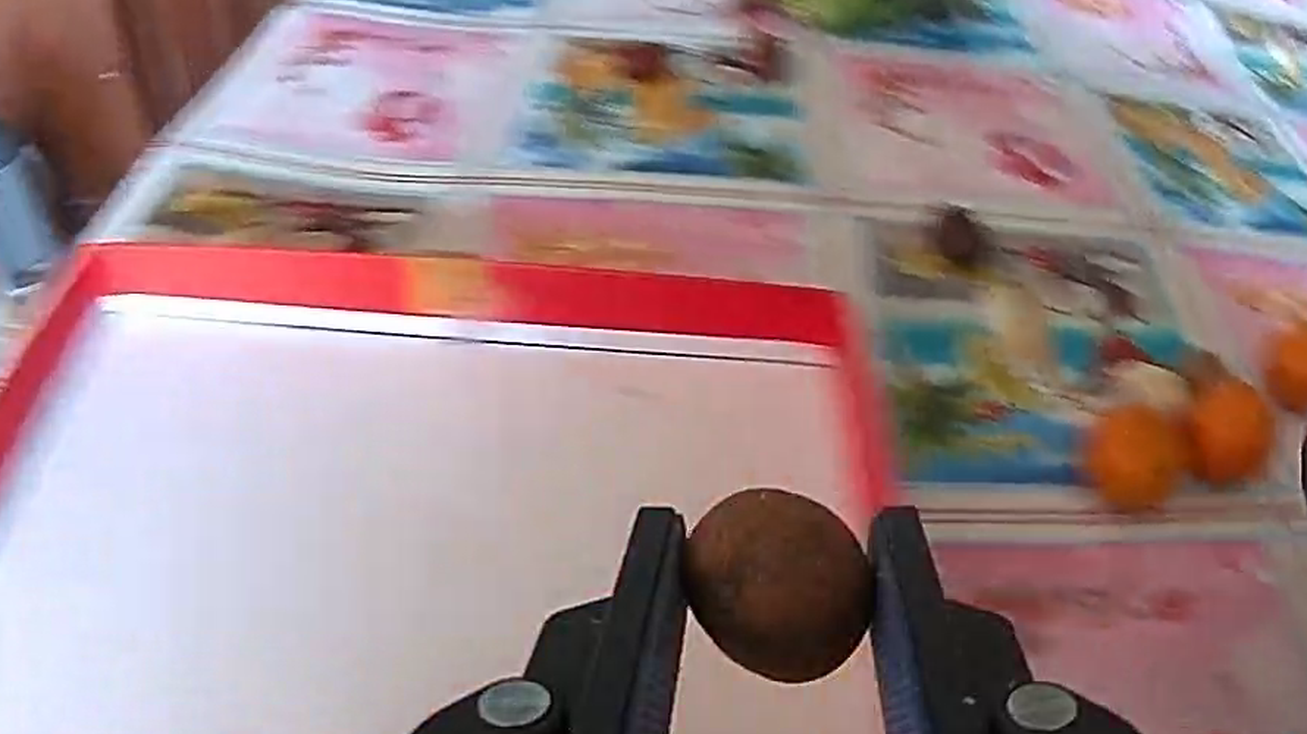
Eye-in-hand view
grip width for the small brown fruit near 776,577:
2.5 cm
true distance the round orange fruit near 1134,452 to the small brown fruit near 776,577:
17.5 cm
